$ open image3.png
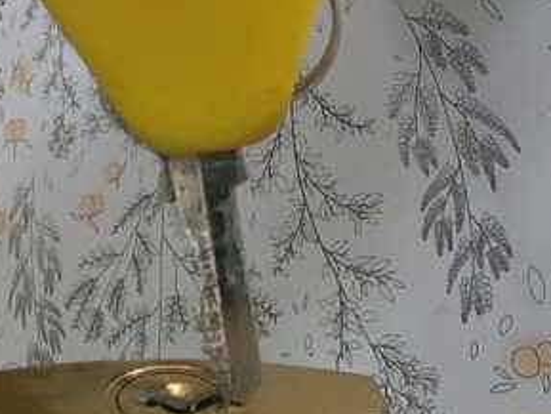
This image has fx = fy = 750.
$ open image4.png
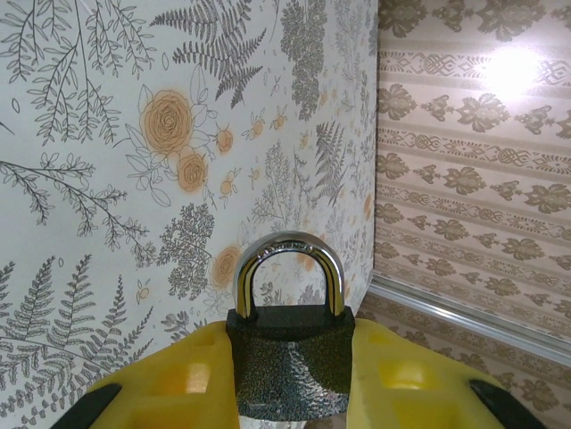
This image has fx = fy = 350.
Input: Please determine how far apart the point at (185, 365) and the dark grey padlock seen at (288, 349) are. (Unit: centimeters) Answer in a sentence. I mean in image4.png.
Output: Measured in 3D, the distance from the point at (185, 365) to the dark grey padlock seen at (288, 349) is 2.5cm.
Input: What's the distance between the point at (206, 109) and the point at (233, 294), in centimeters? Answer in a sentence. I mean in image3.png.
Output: Measured point to point, the point at (206, 109) and the point at (233, 294) are 2.1cm apart.
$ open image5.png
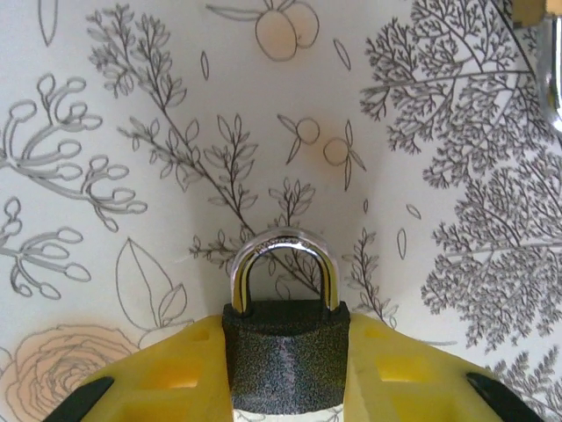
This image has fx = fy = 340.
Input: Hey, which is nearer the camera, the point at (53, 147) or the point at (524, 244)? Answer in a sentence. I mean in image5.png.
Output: Looking at the point at (53, 147) and the point at (524, 244), what sits nearer the lens is the point at (53, 147).
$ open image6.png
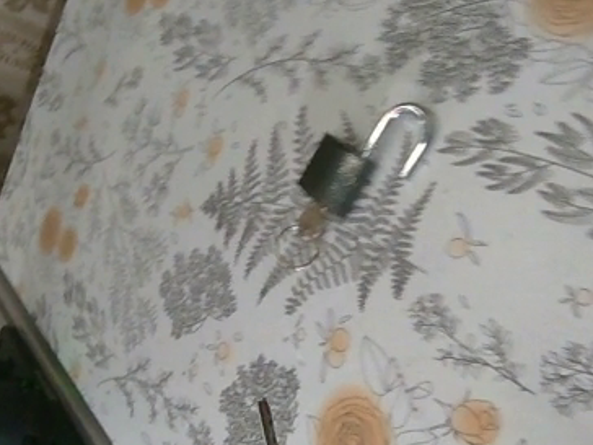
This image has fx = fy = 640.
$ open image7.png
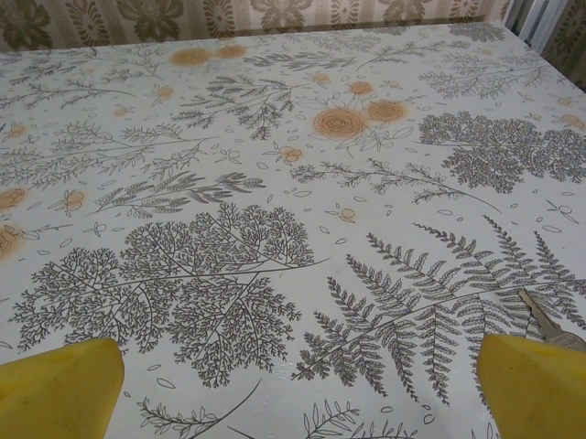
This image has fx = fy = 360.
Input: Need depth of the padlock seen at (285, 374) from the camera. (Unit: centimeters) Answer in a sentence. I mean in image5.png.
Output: The camera's distance to the padlock seen at (285, 374) comes out to 8.5cm.
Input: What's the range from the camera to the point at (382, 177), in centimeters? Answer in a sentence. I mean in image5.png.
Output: From where the picture was taken, the point at (382, 177) is about 9.1cm away.
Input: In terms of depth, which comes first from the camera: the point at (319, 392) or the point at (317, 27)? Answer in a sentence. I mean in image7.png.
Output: When the point at (319, 392) and the point at (317, 27) are compared by distance to the camera, the closer is the point at (319, 392).
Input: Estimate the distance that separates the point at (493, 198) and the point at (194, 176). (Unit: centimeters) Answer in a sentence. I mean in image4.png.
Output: Measured point to point, the point at (493, 198) and the point at (194, 176) are 58.3cm apart.
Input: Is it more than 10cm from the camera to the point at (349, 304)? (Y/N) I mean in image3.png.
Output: Y
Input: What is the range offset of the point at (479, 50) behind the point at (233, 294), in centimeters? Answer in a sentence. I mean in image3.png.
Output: The difference in camera distance, the point at (479, 50) minus the point at (233, 294), is 17.2cm.
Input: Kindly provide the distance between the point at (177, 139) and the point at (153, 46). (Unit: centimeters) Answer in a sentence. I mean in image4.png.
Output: The real-world distance between the point at (177, 139) and the point at (153, 46) is approximately 5.7cm.
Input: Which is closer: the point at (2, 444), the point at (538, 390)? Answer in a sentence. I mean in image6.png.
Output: Comparing the point at (2, 444) with the point at (538, 390), the nearer to the camera is the point at (538, 390).
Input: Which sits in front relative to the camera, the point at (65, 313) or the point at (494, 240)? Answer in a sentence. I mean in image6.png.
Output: Measured from the camera, the closer of the point at (65, 313) and the point at (494, 240) is the point at (494, 240).
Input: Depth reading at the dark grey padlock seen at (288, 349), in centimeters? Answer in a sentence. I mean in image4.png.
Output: Measured from the camera, the dark grey padlock seen at (288, 349) is 8.4cm away.
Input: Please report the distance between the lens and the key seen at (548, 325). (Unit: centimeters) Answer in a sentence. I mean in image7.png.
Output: The z-distance from the camera to the key seen at (548, 325) is 16.8cm.
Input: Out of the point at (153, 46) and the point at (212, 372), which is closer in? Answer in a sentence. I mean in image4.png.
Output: Of the point at (153, 46) and the point at (212, 372), the lower depth value goes to the point at (212, 372).
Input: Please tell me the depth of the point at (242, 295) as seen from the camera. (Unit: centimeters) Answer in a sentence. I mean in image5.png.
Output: The z-distance from the camera to the point at (242, 295) is 8.7cm.
